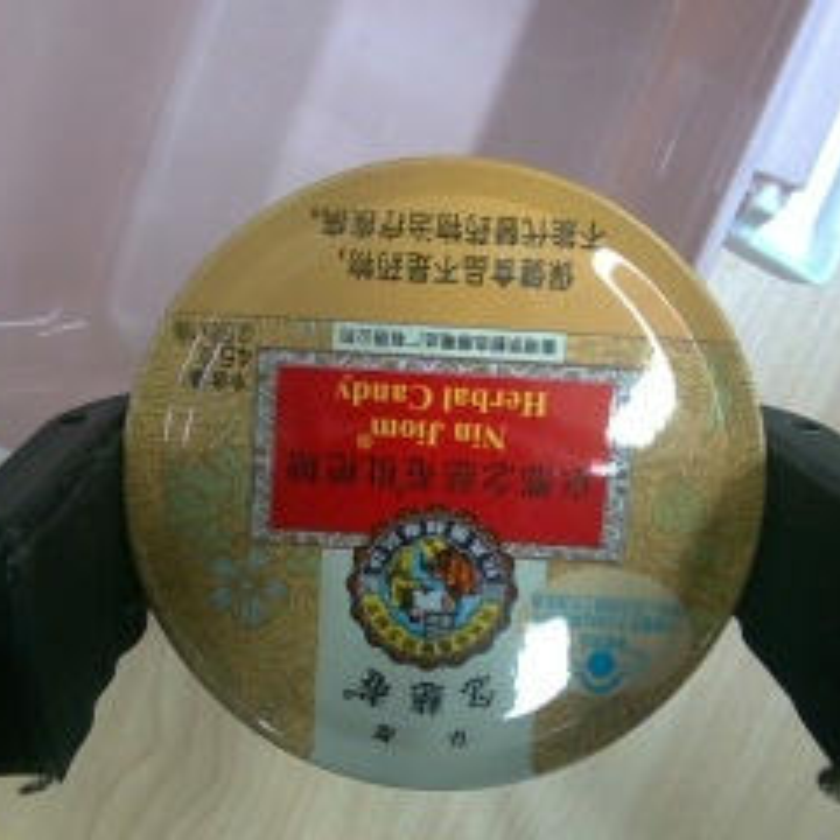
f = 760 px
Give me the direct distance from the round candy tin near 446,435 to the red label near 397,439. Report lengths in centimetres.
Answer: 0.5 cm
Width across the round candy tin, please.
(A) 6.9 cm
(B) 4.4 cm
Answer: (A) 6.9 cm
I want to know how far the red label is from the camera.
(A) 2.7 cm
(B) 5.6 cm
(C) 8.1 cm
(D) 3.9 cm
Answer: (C) 8.1 cm
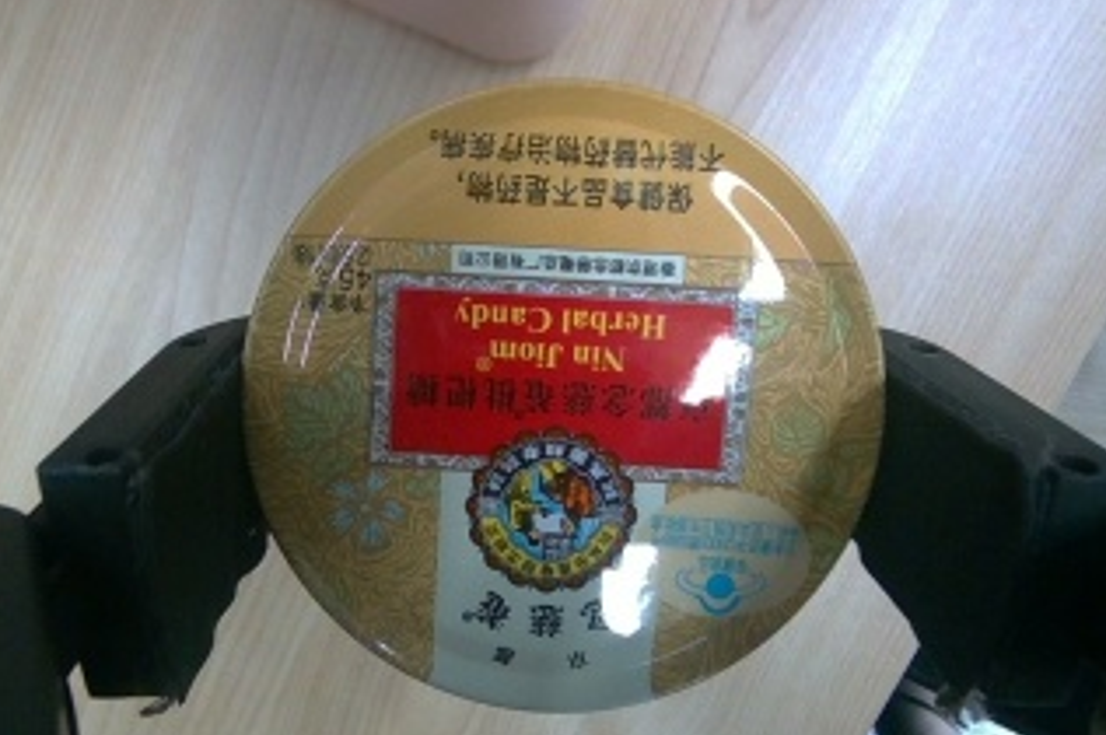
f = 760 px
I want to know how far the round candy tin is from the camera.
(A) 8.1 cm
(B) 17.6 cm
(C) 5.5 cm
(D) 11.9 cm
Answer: (A) 8.1 cm
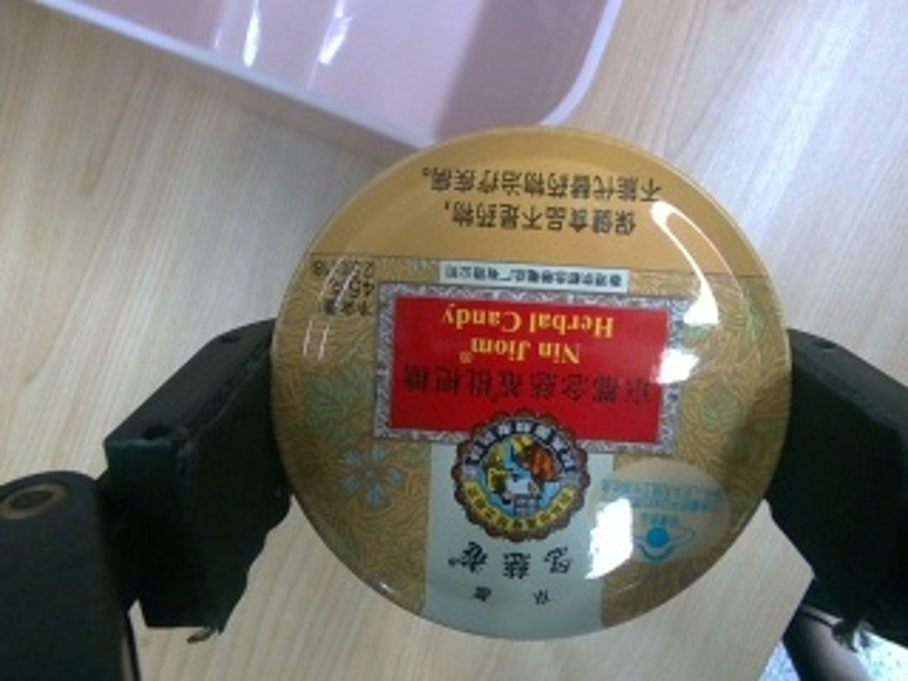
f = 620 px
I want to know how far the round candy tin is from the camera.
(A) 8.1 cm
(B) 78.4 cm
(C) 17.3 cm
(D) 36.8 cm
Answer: (A) 8.1 cm
